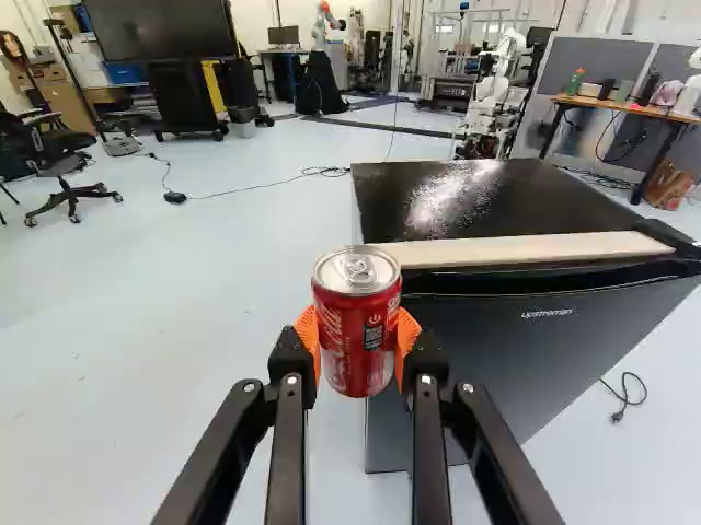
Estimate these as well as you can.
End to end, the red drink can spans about 11.7 cm.
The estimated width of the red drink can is 5.2 cm.
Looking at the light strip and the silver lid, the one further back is the light strip.
